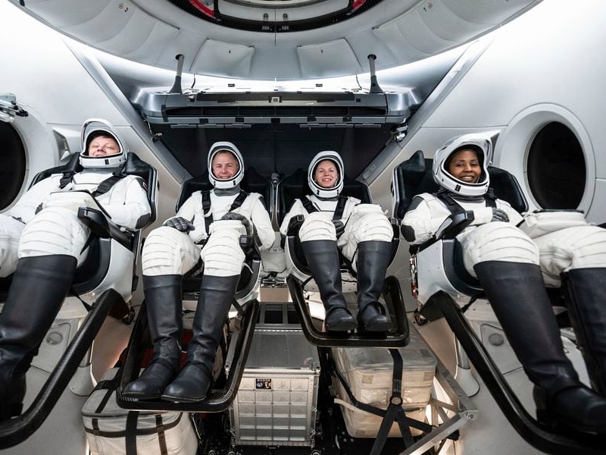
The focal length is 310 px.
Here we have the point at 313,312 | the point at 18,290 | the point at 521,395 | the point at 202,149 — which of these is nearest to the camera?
the point at 18,290

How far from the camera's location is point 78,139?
221cm

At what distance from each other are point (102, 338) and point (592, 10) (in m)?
3.67

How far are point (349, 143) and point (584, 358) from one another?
2.48 metres

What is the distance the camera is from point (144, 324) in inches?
59.5

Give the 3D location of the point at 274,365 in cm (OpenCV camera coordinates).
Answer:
(-19, 89, 195)

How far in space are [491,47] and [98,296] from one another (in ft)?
10.2

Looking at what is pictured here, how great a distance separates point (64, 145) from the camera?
6.98 ft

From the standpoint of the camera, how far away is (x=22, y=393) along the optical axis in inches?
40.7

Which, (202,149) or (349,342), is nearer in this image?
(349,342)

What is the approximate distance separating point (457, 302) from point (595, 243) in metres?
0.55

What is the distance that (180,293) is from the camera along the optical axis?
1401 millimetres

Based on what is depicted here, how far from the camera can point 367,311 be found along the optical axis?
4.85 ft

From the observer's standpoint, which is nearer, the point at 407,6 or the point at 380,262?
the point at 380,262

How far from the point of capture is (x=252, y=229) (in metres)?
1.74

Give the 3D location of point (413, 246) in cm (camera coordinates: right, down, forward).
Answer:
(61, 10, 179)

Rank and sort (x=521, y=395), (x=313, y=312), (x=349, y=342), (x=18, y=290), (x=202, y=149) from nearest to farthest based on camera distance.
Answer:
(x=18, y=290), (x=349, y=342), (x=521, y=395), (x=313, y=312), (x=202, y=149)

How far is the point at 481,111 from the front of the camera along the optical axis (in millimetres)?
2511

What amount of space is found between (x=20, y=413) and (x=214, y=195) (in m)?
1.50

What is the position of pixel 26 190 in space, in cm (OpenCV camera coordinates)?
(-197, -26, 198)

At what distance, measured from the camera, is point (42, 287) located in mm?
1072

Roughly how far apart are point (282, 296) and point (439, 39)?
7.52ft

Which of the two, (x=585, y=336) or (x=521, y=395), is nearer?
(x=585, y=336)
